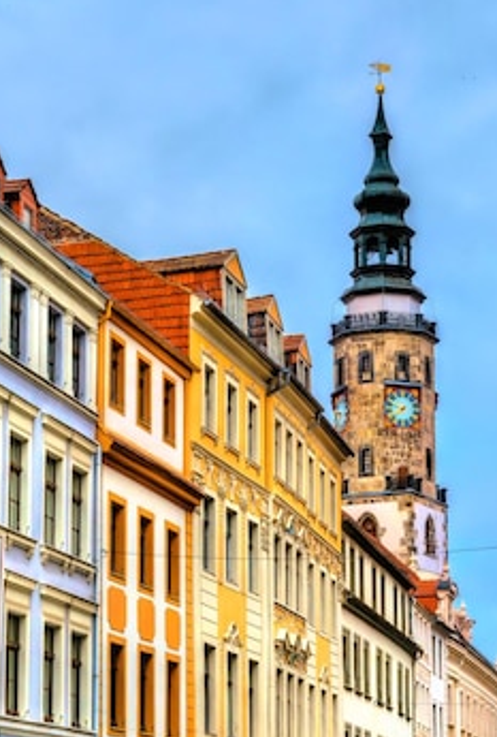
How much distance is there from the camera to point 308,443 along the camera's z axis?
53616 mm

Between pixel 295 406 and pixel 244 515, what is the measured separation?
662 cm

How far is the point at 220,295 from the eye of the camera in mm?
44992

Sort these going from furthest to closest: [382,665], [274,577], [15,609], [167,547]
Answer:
[382,665] > [274,577] > [167,547] > [15,609]

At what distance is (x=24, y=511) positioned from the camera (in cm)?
3217

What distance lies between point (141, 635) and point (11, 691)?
22.1 ft

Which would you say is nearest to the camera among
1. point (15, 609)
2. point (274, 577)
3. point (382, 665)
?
point (15, 609)

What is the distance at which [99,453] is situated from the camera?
118 feet

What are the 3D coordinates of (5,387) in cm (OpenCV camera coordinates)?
(-405, 32, 3140)

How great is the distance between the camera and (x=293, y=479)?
51.3 meters

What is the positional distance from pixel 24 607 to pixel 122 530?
5693 millimetres

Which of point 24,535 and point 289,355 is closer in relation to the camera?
point 24,535

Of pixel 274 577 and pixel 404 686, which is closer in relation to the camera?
pixel 274 577

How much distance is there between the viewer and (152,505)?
3904cm

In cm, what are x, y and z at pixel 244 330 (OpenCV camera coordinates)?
(-10, -94, 4630)

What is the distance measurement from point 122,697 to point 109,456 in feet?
15.4

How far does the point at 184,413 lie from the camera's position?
136 ft

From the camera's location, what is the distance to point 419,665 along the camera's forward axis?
257 feet

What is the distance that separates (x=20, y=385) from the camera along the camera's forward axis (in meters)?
32.3

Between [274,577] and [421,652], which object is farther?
[421,652]

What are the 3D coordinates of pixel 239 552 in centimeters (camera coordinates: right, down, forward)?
(-20, 439, 4498)

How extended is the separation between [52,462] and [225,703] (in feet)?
37.5

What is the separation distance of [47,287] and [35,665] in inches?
266
